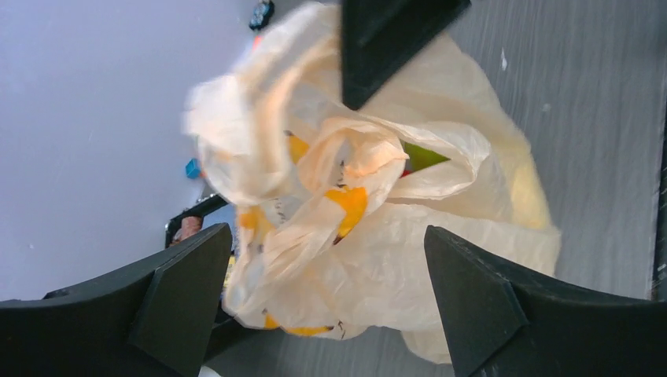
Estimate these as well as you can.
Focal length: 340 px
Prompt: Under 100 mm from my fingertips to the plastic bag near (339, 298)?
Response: Yes.

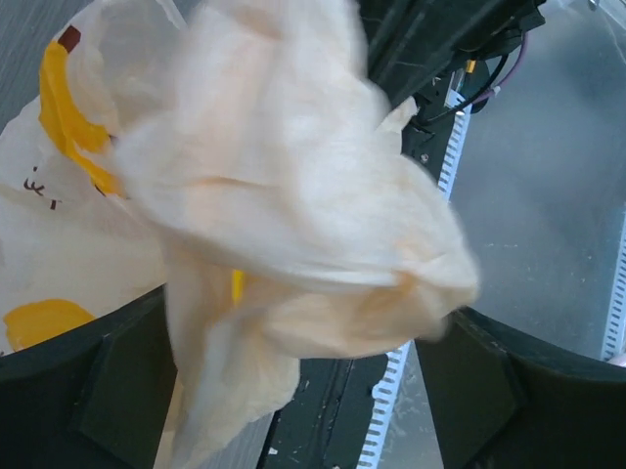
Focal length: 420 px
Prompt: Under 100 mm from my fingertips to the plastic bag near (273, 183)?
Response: Yes.

